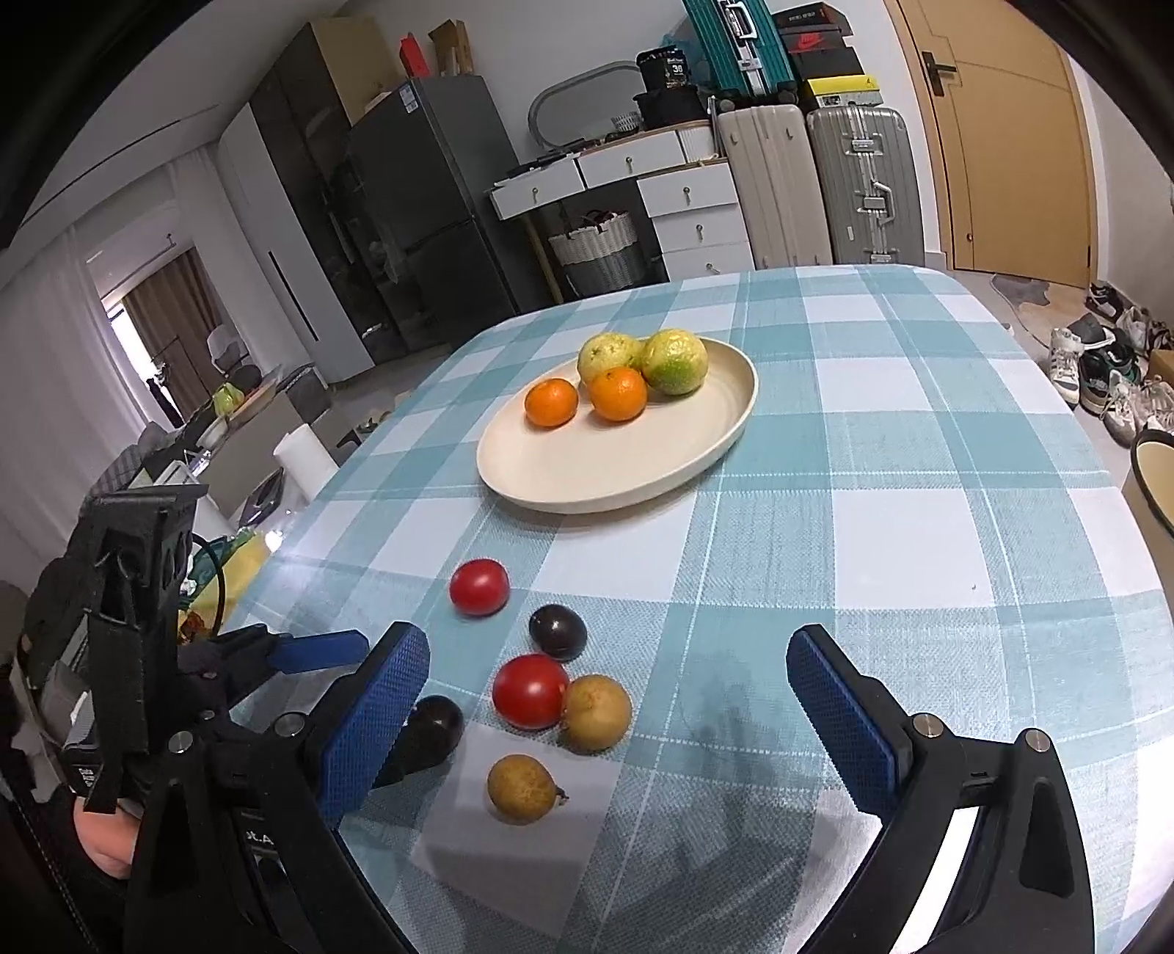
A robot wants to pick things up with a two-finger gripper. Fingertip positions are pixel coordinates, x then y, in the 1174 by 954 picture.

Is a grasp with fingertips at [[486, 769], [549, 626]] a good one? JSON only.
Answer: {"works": false, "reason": "blocked"}

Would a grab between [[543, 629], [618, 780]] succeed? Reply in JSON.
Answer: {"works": false, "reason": "blocked"}

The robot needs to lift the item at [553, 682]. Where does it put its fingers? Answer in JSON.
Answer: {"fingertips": [[486, 693], [679, 717]]}

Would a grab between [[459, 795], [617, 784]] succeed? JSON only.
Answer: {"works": true}

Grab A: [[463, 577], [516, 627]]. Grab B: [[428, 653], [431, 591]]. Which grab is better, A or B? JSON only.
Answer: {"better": "A", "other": "misses"}

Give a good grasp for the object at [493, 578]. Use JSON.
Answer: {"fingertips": [[440, 614], [540, 584]]}

